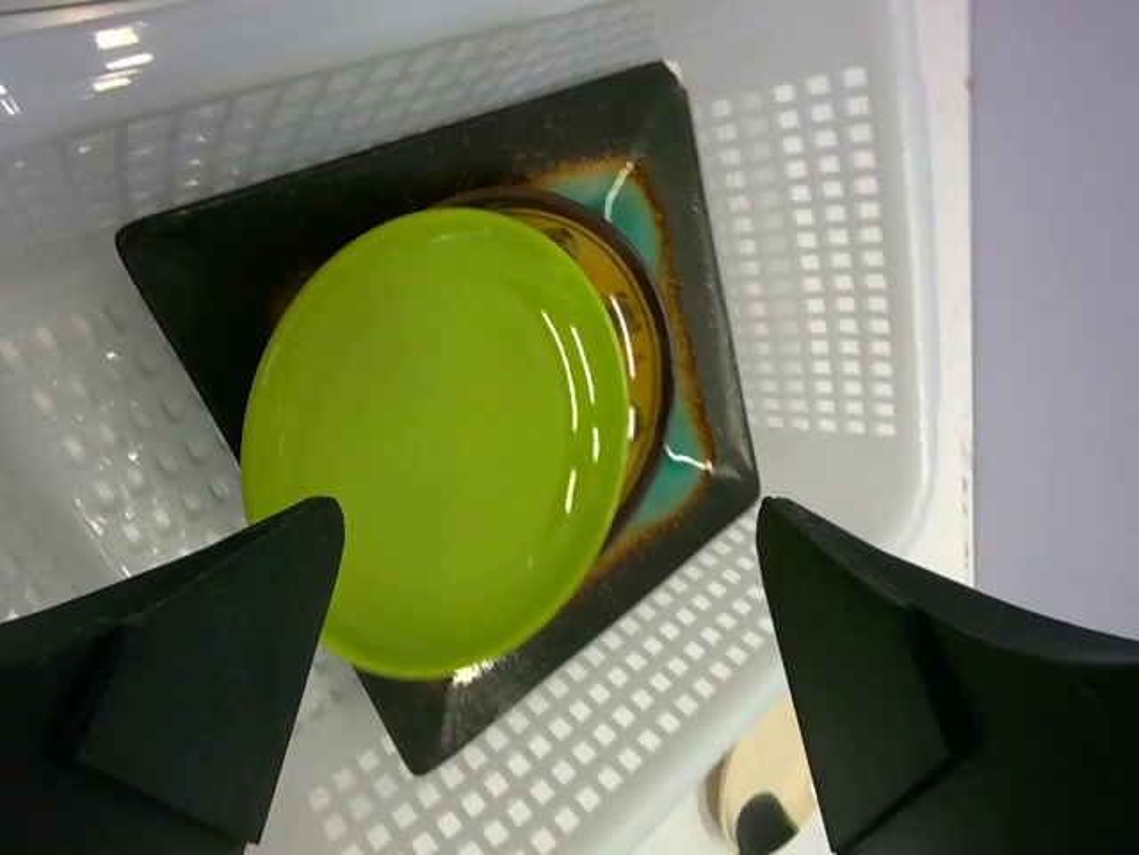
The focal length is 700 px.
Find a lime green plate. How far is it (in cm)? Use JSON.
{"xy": [440, 390], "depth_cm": 21.0}
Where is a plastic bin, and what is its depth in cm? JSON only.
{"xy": [145, 107], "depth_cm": 12.1}
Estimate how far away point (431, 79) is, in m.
0.172
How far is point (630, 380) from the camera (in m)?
0.272
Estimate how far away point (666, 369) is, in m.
0.282
